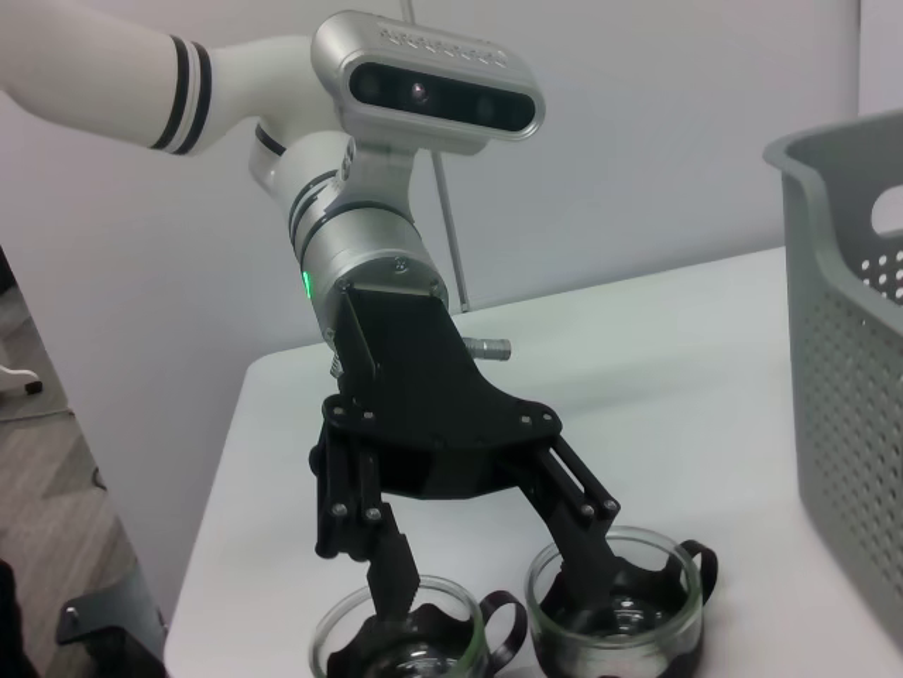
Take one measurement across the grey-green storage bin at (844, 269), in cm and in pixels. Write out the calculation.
True span ≈ 21.0 cm
Edges: (833, 127), (833, 552)
Apparent span = 552 - 127 = 425 px
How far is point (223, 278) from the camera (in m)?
0.795
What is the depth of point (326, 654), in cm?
36.3
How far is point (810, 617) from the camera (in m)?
0.394
